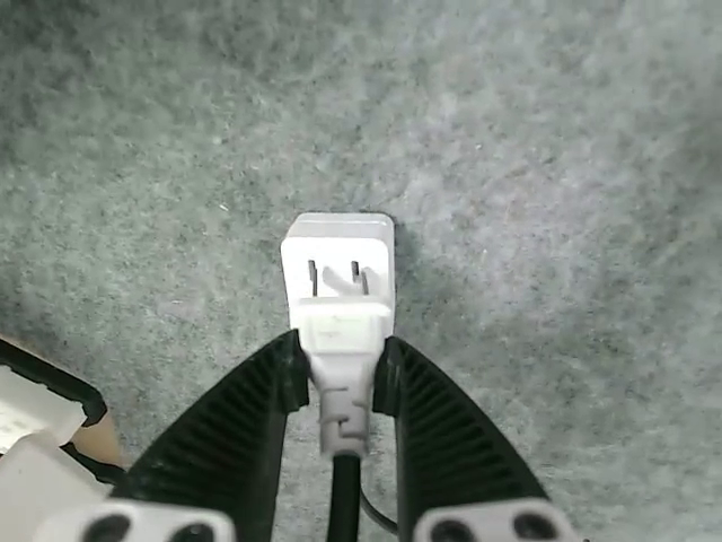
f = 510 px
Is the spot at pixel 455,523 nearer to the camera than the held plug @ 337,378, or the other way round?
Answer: spot at pixel 455,523
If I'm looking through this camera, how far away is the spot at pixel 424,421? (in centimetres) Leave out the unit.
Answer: 9.7
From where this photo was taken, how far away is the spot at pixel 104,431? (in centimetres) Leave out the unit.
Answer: 22.2
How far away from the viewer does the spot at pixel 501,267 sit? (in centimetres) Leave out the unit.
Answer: 15.1
